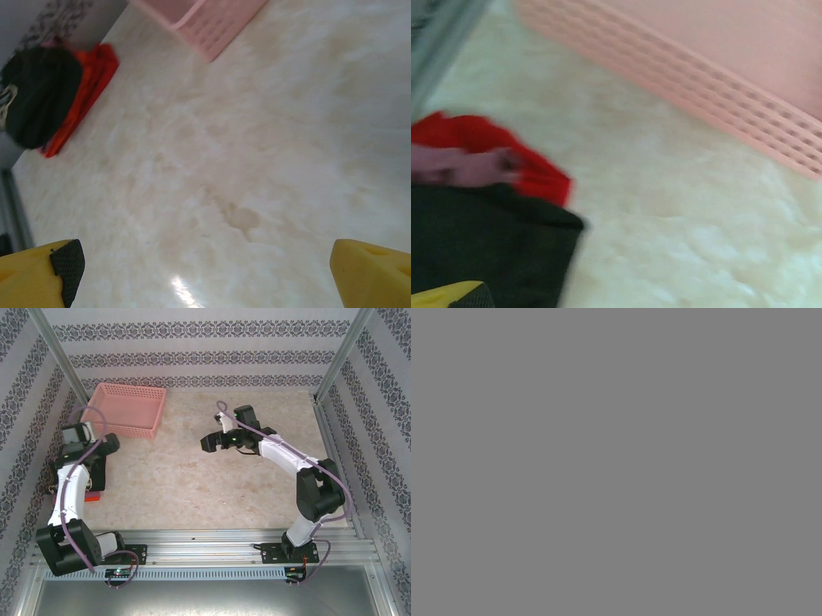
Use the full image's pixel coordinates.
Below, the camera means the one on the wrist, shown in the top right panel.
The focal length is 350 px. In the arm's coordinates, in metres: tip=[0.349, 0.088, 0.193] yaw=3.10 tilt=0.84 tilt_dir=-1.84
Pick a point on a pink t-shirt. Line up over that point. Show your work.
Pink t-shirt: pixel (447, 167)
Going straight down, the gripper lands at: (606, 304)
Offset right in the picture ~ -0.098 m
Offset up in the picture ~ 0.069 m
Picture right, in the arm's axes = (cos(yaw), sin(yaw)) = (cos(3.10), sin(3.10)) = (-0.999, 0.042)
Picture up, in the arm's axes = (-sin(yaw), cos(yaw)) = (-0.042, -0.999)
Move = offset right * picture right + offset up * picture up = -0.098 * (-0.999, 0.042) + 0.069 * (-0.042, -0.999) = (0.095, -0.073) m
Target = tip + move = (0.349, 0.088) + (0.095, -0.073) = (0.444, 0.015) m
Distance to move = sqrt(0.095**2 + (-0.073)**2) = 0.120 m
Already lined up (within 0.02 m)? 0.120 >= 0.02, so no
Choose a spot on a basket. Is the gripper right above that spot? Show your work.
Basket: pixel (740, 92)
Going straight down, the gripper lands at: (606, 304)
Offset right in the picture ~ 0.083 m
Offset up in the picture ~ 0.148 m
Picture right, in the arm's axes = (cos(yaw), sin(yaw)) = (cos(3.10), sin(3.10)) = (-0.999, 0.042)
Picture up, in the arm's axes = (-sin(yaw), cos(yaw)) = (-0.042, -0.999)
Move = offset right * picture right + offset up * picture up = 0.083 * (-0.999, 0.042) + 0.148 * (-0.042, -0.999) = (-0.089, -0.144) m
Target = tip + move = (0.349, 0.088) + (-0.089, -0.144) = (0.260, -0.056) m
Distance to move = sqrt((-0.089)**2 + (-0.144)**2) = 0.169 m
Lined up (within 0.02 m)? 0.169 >= 0.02, so no
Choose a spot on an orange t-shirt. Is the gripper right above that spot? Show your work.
Orange t-shirt: pixel (518, 150)
Going straight down, the gripper lands at: (606, 304)
Offset right in the picture ~ -0.076 m
Offset up in the picture ~ 0.111 m
Picture right, in the arm's axes = (cos(yaw), sin(yaw)) = (cos(3.10), sin(3.10)) = (-0.999, 0.042)
Picture up, in the arm's axes = (-sin(yaw), cos(yaw)) = (-0.042, -0.999)
Move = offset right * picture right + offset up * picture up = -0.076 * (-0.999, 0.042) + 0.111 * (-0.042, -0.999) = (0.071, -0.114) m
Target = tip + move = (0.349, 0.088) + (0.071, -0.114) = (0.420, -0.026) m
Distance to move = sqrt(0.071**2 + (-0.114)**2) = 0.134 m
Lined up (within 0.02 m)? 0.134 >= 0.02, so no
